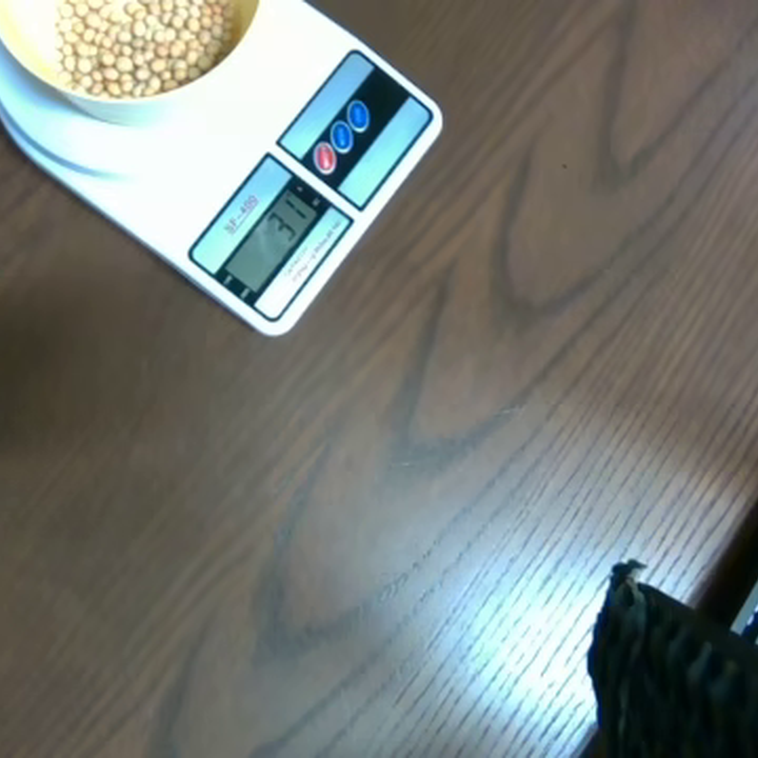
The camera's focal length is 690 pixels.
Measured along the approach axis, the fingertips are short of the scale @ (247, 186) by 27.9 centimetres.
